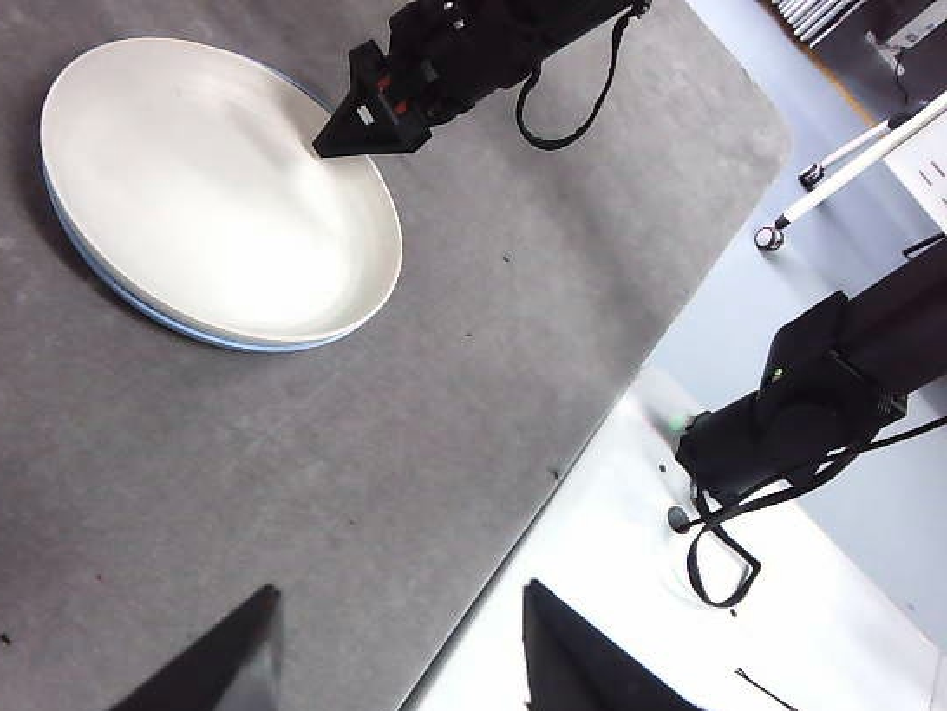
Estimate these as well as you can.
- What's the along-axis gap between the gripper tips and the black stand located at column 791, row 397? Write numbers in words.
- thirty-three centimetres
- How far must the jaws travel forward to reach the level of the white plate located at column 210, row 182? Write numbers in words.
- thirty-seven centimetres
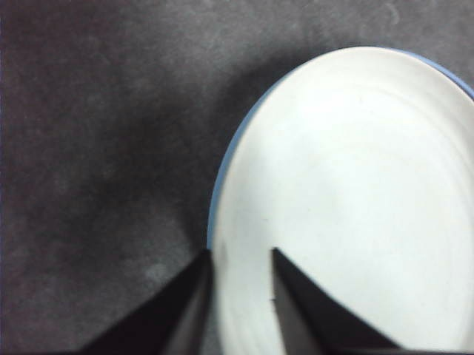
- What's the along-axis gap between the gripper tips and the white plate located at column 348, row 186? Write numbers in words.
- seven centimetres
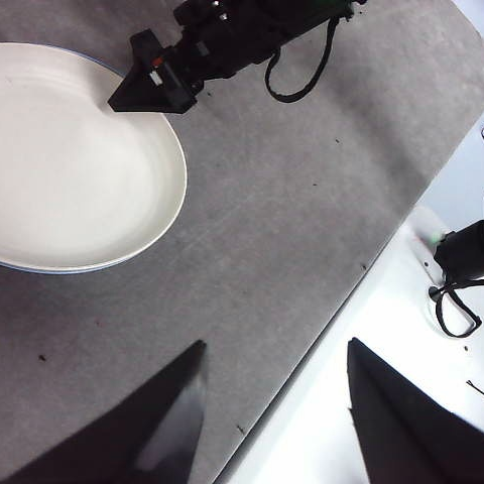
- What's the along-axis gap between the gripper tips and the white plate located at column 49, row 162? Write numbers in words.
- twenty-four centimetres
